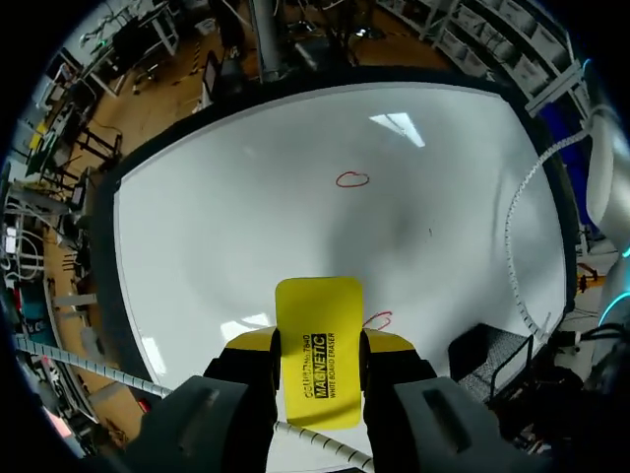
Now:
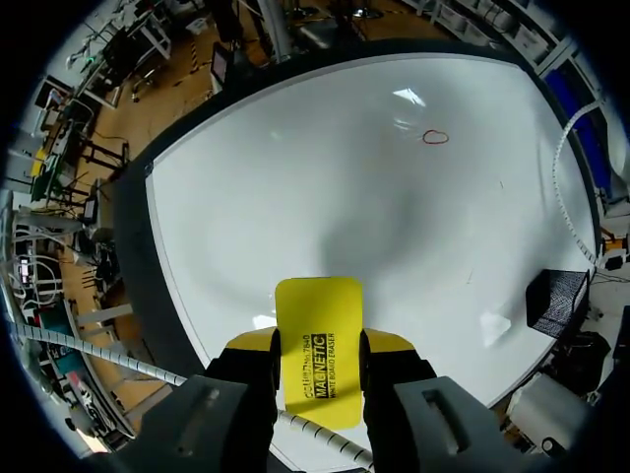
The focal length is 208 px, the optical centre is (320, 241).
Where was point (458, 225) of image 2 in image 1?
[360, 273]
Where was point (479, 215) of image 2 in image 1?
[391, 264]
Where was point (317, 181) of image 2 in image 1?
[228, 221]
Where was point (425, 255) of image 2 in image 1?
hidden
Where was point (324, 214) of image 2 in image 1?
[229, 250]
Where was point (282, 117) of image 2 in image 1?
[214, 156]
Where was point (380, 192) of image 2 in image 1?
[279, 236]
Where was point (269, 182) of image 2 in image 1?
[193, 217]
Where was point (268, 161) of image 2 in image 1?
[196, 197]
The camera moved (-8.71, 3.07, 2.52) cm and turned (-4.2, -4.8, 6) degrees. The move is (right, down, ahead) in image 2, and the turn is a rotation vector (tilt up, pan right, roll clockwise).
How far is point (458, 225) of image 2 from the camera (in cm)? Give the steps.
Match in image 1: (360, 273)
Lens distortion: too large to triangulate
Estimated depth ≈ 19.1 cm
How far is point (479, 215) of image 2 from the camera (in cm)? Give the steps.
Match in image 1: (391, 264)
Lens distortion: too large to triangulate
Estimated depth ≈ 18.9 cm
